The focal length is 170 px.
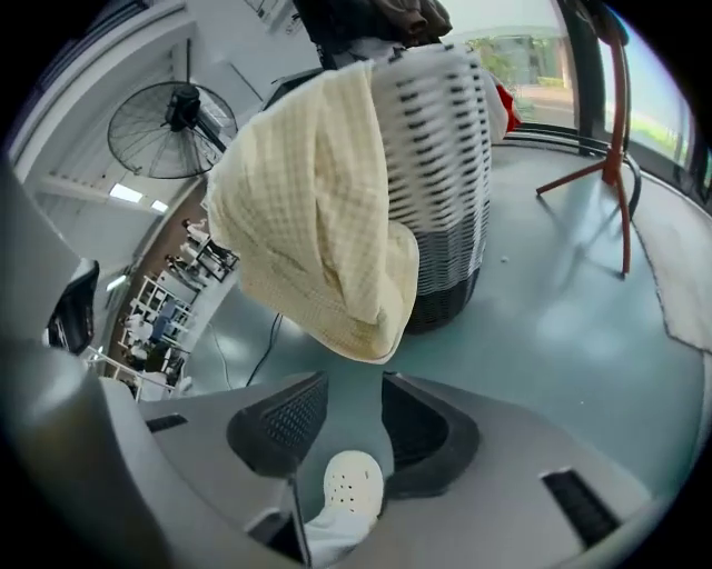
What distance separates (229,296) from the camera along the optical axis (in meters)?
1.252

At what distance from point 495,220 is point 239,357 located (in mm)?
1154

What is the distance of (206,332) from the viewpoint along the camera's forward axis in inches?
44.75

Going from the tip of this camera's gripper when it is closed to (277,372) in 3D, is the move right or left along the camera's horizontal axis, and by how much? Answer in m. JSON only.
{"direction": "left", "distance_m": 0.253}

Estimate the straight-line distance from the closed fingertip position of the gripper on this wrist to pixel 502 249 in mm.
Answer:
488

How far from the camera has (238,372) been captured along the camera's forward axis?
0.625 m

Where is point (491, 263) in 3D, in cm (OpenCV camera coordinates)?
(34.0, -6.3, 35.0)

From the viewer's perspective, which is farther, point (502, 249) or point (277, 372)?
point (277, 372)

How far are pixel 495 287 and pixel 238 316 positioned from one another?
121.9cm

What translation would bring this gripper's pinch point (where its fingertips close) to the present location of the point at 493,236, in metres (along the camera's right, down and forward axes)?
(0.399, -0.203, 0.279)

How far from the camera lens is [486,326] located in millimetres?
288

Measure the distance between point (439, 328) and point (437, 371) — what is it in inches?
3.66

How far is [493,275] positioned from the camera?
1.095 feet

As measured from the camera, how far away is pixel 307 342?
51.1 cm

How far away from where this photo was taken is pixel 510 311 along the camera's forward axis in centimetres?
27.4

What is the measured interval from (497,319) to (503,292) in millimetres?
68

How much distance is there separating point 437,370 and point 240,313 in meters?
1.069

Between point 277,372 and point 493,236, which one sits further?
point 277,372

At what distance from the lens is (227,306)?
1140 millimetres

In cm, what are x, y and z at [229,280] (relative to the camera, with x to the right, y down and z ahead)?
(-223.0, -14.8, 258.6)

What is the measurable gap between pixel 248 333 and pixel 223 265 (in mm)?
3594

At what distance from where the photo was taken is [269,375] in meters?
0.513

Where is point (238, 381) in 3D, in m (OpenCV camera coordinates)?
(-0.510, 0.408, 0.594)
